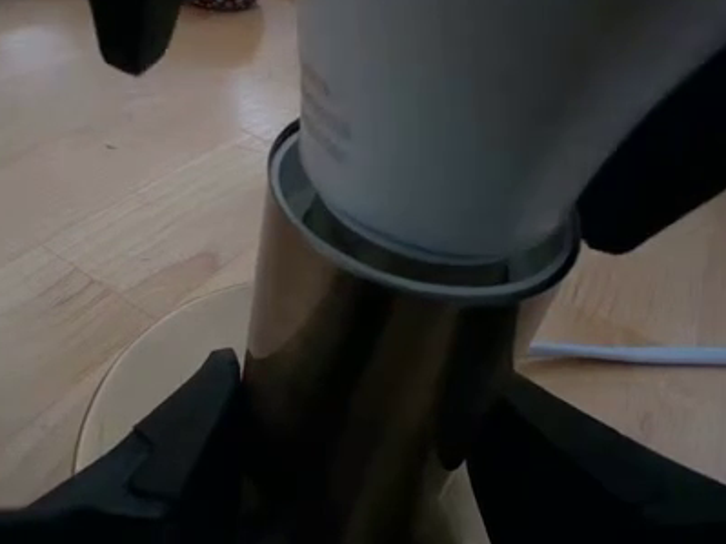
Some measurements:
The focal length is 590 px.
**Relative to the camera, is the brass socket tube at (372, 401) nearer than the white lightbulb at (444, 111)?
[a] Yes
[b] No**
b

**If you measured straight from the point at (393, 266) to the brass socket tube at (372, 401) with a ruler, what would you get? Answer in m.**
0.019 metres

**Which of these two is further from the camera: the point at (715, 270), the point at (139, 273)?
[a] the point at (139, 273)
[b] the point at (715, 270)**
b

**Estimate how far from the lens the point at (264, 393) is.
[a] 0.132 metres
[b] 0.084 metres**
b

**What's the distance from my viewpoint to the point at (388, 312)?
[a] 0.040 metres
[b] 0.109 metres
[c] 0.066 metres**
c

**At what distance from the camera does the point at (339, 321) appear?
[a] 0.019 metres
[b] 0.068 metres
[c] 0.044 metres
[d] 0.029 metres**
b

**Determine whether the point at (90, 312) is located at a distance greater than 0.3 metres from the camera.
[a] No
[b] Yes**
a

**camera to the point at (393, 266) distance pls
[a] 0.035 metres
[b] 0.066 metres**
b

